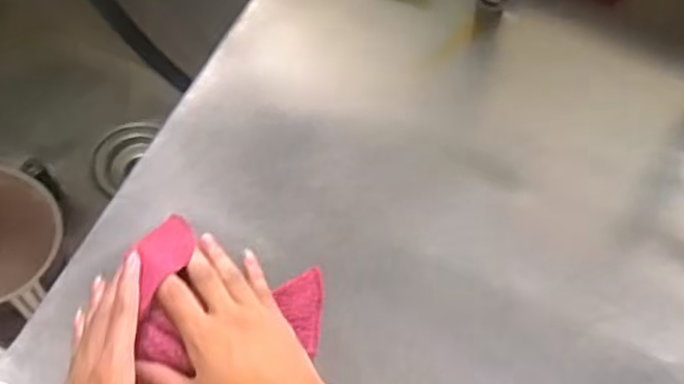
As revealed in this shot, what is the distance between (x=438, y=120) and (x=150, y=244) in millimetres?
265

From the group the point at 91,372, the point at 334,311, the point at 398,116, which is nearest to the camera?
the point at 91,372

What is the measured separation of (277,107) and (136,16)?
309mm

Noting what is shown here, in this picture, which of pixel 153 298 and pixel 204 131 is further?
pixel 204 131

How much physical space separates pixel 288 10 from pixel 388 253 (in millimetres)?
253

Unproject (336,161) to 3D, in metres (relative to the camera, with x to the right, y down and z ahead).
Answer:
(-0.003, -0.026, 0.607)

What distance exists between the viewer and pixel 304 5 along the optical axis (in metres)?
0.670

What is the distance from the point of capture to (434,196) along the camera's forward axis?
1.940 feet

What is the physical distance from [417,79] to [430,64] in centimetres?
2.2

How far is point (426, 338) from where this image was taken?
544mm

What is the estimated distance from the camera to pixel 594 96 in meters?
0.643

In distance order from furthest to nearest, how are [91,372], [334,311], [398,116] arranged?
[398,116] > [334,311] > [91,372]

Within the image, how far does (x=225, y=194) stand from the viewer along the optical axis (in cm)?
59.0

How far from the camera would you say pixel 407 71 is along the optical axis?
2.139ft

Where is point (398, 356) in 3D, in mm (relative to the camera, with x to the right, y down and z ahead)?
(45, 125, 539)

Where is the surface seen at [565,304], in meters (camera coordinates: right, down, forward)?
(0.180, 0.091, 0.556)

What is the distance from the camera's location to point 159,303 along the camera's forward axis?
0.513m

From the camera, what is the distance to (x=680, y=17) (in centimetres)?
64.5

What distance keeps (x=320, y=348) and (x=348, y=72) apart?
0.251 meters

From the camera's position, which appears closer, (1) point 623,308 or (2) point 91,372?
(2) point 91,372

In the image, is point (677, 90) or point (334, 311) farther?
point (677, 90)

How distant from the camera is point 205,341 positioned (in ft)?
1.599

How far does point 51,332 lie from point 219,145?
19.2 cm
